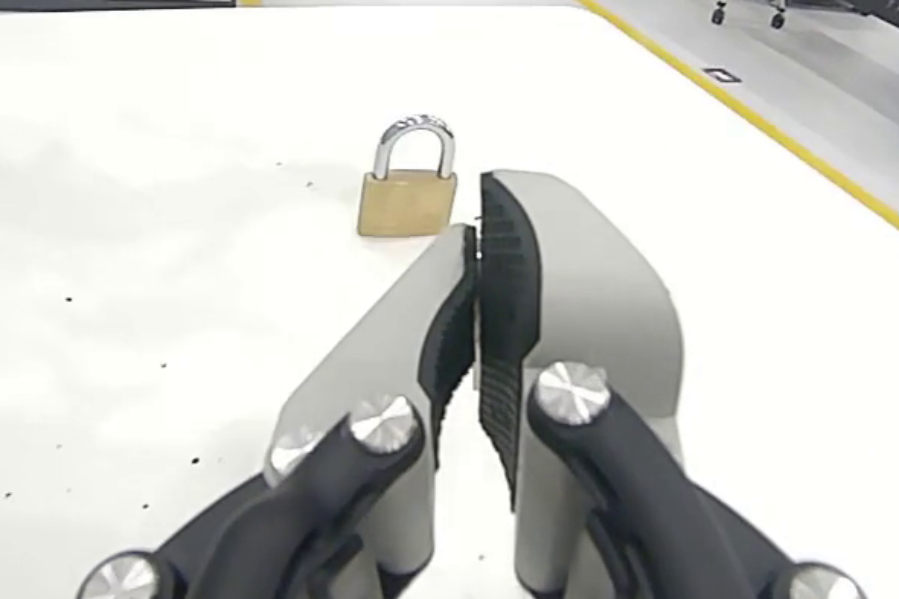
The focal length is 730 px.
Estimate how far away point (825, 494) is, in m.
0.273
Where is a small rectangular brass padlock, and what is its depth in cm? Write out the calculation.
Pixel: (396, 200)
Edge pixels: (373, 172), (456, 184)
Apparent size = √((456 - 373)² + (184 - 172)²) = 84 px
Real size ≈ 4.0 cm
Depth = focal length · real size / apparent size = 730 · 4.0 / 84 = 34.8 cm
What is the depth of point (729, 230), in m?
0.417
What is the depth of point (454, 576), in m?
0.222
